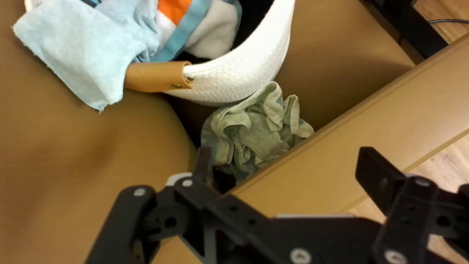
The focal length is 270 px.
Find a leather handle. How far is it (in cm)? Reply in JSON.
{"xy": [157, 76], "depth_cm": 29.4}
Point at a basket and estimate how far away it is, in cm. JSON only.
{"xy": [252, 69], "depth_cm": 34.1}
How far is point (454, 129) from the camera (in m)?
0.34
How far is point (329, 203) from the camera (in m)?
0.35
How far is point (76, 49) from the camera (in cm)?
31.0
